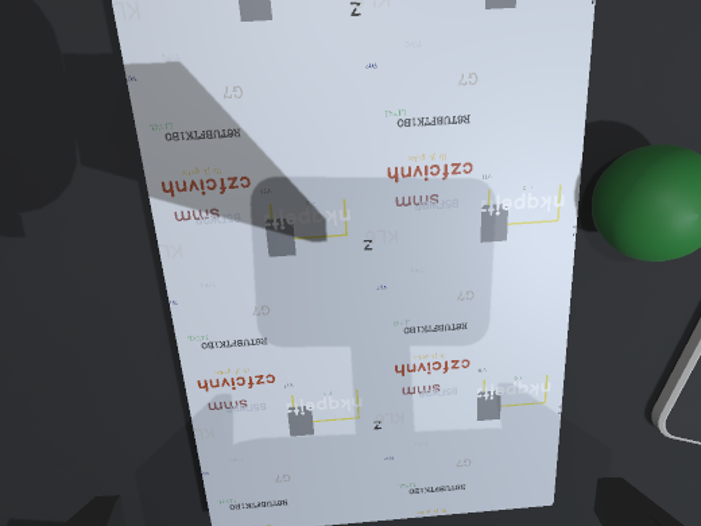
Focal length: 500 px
Question: Is it the spot at pixel (213, 501) or the book seen at (366, 216) that's closer to the camera?
Answer: the book seen at (366, 216)

Question: Tell me the distance between the camera and the ball seen at (658, 202). Answer in meters.
Answer: 0.151 m

Question: If you measured from the camera, would the spot at pixel (285, 47) or the spot at pixel (78, 486) be closer?
Answer: the spot at pixel (285, 47)

Question: Camera distance of the spot at pixel (446, 300)? Answer in meters.
Answer: 0.185 m

Question: How distant is the ball seen at (658, 202) from the book seen at (366, 216)? Answer in meters.
Answer: 0.093 m

Question: How far back from the lens is the spot at pixel (672, 212)? Answer in meters.
Answer: 0.150 m

Question: Report the depth value at the spot at pixel (271, 23). Answer in meters.
Answer: 0.154 m

